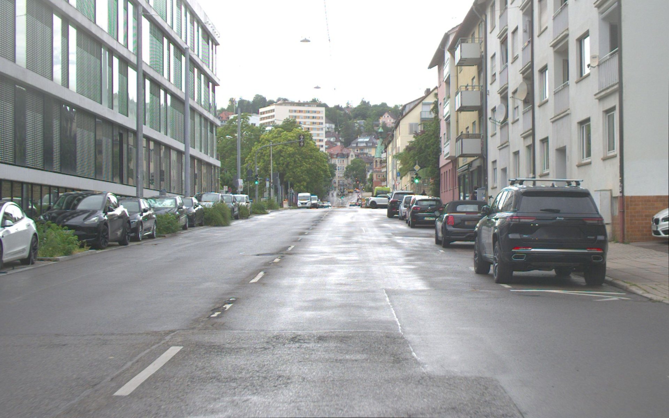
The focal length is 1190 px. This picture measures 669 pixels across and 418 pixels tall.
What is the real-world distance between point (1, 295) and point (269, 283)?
481cm

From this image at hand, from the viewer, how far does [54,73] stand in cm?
4727

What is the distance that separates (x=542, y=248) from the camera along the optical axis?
67.9 ft

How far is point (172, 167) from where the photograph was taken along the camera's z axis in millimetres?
75709

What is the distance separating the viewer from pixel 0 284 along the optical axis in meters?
22.3

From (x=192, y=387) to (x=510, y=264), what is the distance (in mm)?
11642

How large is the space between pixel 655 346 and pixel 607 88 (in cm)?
2394

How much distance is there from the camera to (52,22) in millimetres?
46953

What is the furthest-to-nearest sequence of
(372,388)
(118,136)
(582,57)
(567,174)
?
1. (118,136)
2. (567,174)
3. (582,57)
4. (372,388)

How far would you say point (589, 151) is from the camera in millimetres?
39307

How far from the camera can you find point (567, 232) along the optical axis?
67.6ft

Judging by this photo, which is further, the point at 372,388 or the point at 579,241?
the point at 579,241

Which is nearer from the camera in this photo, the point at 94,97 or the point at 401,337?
the point at 401,337

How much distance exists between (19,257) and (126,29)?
1504 inches

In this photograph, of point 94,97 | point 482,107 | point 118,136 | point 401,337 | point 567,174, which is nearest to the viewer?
point 401,337

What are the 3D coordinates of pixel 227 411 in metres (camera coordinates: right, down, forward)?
(-0.81, 1.58, 9.19)

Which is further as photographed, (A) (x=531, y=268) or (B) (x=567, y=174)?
(B) (x=567, y=174)

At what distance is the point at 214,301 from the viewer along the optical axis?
18589 mm

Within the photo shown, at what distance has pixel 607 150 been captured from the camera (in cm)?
3646

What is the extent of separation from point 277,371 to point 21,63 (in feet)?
107

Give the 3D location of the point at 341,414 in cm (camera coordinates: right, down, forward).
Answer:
(7, 157, 898)

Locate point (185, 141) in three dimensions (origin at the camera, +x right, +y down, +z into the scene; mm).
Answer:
(-9761, -4142, 79276)

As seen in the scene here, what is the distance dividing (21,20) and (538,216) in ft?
89.1
